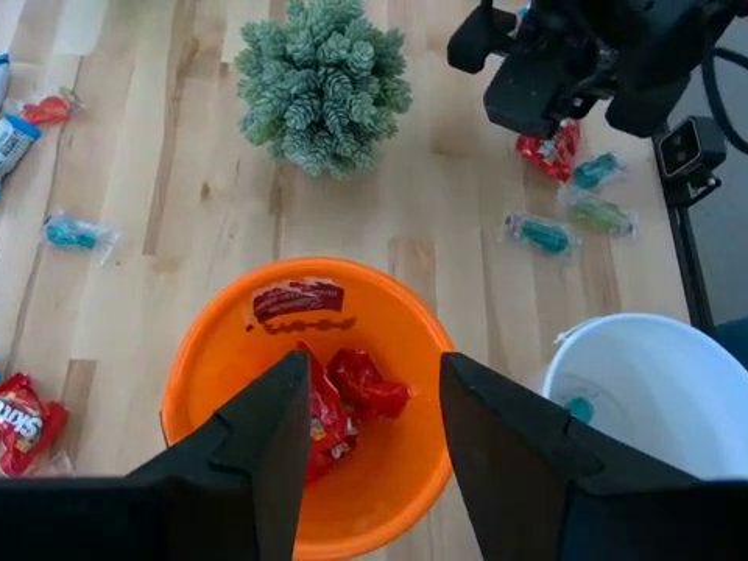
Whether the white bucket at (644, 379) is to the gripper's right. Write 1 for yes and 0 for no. 1
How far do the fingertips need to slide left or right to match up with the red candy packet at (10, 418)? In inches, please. My estimate is 9.7 inches left.
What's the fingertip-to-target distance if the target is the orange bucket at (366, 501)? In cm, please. About 22.6 centimetres.
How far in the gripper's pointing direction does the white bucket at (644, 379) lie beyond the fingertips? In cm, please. Looks like 23.5 centimetres.
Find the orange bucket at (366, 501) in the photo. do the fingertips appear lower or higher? In the photo, the fingertips appear higher than the orange bucket at (366, 501).
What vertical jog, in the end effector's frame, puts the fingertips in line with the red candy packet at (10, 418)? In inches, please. Shift 6.4 inches down.
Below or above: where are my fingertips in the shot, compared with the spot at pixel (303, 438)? In the shot, the fingertips are above the spot at pixel (303, 438).
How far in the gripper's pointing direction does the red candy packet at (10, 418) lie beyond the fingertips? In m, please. Still 0.214 metres.
